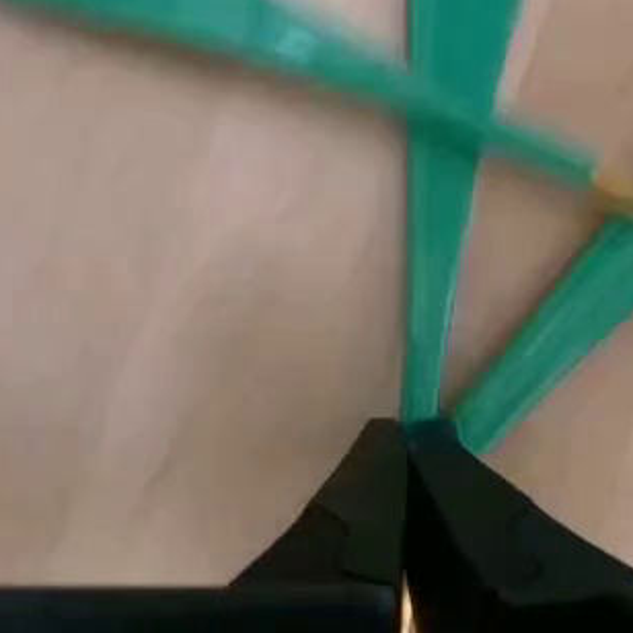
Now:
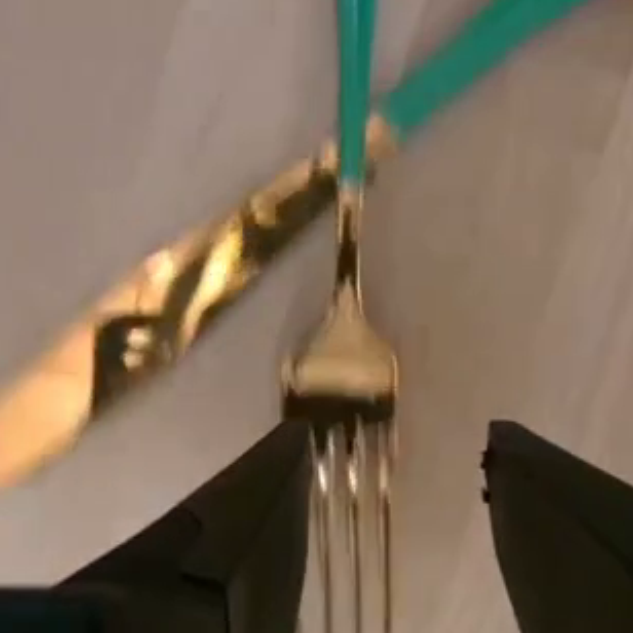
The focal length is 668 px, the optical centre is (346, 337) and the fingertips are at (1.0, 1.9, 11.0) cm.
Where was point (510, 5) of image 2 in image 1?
[543, 325]
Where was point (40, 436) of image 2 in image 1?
out of view
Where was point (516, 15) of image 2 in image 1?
[549, 338]
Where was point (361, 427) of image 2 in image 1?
out of view
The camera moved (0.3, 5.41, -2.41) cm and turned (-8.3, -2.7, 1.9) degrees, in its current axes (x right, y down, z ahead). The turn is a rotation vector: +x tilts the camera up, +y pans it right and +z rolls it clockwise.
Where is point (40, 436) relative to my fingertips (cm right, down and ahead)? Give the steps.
Match in image 1: out of view, so can't triangulate
Depth ≈ 14.4 cm
Right of the camera = (x - centre x) · depth / focal length = (40 - 346) · 14.4 / 668 = -6.6 cm
Down from the camera = (y - centre y) · depth / focal length = (436 - 337) · 14.4 / 668 = 2.1 cm
Offset = (right, down, depth) - fingertips = (-6.6, 2.1, 14.4) - (1.0, 1.9, 11.0) = (-7.6, 0.2, 3.4) cm
Would closing now pinch that exact spot? no
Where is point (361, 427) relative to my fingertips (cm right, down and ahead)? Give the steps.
Match in image 1: out of view, so can't triangulate
Depth ≈ 15.0 cm
Right of the camera = (x - centre x) · depth / focal length = (361 - 346) · 15.0 / 668 = 0.3 cm
Down from the camera = (y - centre y) · depth / focal length = (427 - 337) · 15.0 / 668 = 2.0 cm
Offset = (right, down, depth) - fingertips = (0.3, 2.0, 15.0) - (1.0, 1.9, 11.0) = (-0.7, 0.1, 4.0) cm
Would closing now pinch that exact spot? no
